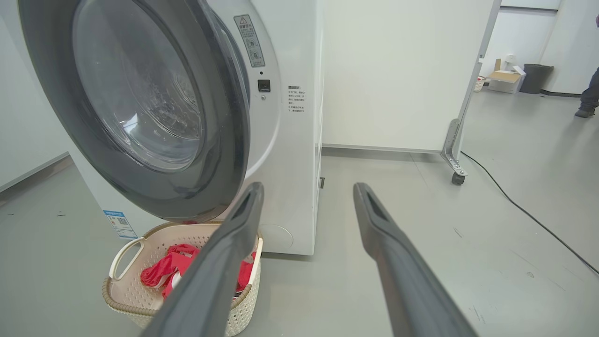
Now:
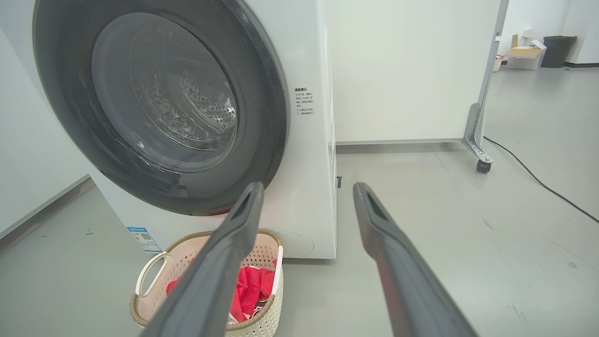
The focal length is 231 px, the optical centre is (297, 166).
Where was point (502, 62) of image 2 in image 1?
[485, 84]
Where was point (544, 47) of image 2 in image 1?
[523, 74]
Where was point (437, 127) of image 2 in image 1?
[418, 138]
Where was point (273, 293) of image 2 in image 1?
[250, 283]
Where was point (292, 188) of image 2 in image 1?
[277, 183]
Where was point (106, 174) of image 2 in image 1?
[87, 154]
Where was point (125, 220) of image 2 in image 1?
[101, 203]
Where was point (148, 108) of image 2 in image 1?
[137, 91]
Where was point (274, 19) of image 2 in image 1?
[274, 17]
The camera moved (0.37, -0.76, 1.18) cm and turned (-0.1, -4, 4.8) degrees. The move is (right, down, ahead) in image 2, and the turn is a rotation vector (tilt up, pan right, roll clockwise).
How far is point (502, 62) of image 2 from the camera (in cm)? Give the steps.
In image 1: (485, 84)
Lens distortion: too large to triangulate
Estimated depth ≈ 210.1 cm
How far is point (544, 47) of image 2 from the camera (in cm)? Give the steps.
In image 1: (523, 74)
Lens distortion: too large to triangulate
Estimated depth ≈ 190.4 cm
